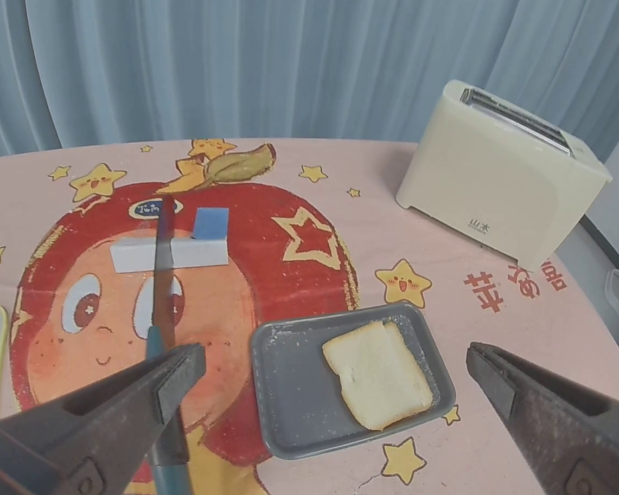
- camera depth of the point at 96,360: 20.5 centimetres.
- greater camera distance (the point at 352,467, the point at 445,396): The point at 445,396.
- closer one (the point at 233,53, the point at 508,151): The point at 508,151.
- the point at 334,305 observed depth: 27.3 centimetres.
- the point at 455,332 camera depth: 26.3 centimetres.
